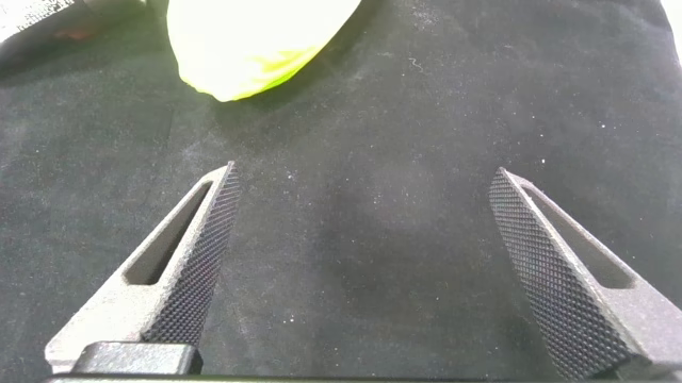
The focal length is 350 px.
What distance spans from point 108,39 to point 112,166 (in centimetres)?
9.5

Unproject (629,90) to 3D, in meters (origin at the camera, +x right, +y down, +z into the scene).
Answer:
(0.207, -0.074, 0.244)

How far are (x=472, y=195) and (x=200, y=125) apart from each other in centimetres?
17.1

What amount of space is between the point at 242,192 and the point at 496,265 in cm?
15.0

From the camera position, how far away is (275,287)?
0.18 meters

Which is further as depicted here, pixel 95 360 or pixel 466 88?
pixel 466 88

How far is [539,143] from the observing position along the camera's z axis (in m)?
0.22

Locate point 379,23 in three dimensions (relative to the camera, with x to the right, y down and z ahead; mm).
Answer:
(30, -124, 250)

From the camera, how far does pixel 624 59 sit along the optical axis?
0.25 m

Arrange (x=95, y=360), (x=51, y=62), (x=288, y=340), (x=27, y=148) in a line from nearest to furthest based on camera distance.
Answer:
1. (x=95, y=360)
2. (x=288, y=340)
3. (x=27, y=148)
4. (x=51, y=62)

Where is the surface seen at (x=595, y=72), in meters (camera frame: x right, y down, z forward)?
(0.185, -0.088, 0.247)

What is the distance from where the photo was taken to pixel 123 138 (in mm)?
206

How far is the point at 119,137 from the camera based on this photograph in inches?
8.12

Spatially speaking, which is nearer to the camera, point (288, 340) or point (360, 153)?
point (288, 340)

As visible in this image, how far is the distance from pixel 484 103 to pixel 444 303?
135mm

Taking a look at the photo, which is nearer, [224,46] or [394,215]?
[224,46]

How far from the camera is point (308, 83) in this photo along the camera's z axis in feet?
0.75

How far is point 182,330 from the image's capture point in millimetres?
85

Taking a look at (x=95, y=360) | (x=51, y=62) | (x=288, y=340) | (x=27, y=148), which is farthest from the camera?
(x=51, y=62)

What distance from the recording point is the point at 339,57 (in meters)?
0.24

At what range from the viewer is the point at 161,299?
0.08 metres

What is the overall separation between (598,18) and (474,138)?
6.21 inches

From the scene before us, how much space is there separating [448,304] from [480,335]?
0.02 metres
